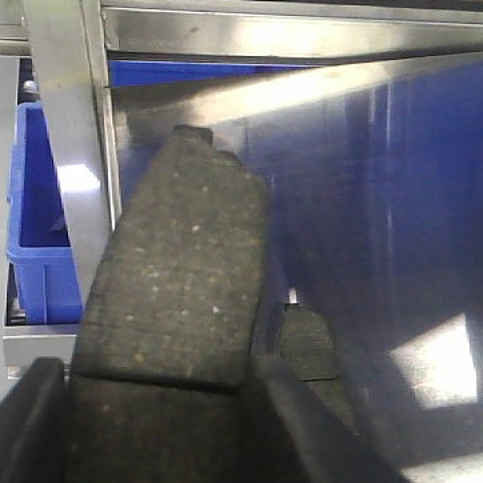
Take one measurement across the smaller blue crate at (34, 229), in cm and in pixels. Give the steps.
Real span ≈ 29.7 cm
Opposite edges: (16, 136), (53, 323)
Span in pixels = √((53 - 16)² + (323 - 136)²) = 191 px
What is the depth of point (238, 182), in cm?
13.5
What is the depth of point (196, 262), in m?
0.123
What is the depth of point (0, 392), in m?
1.277
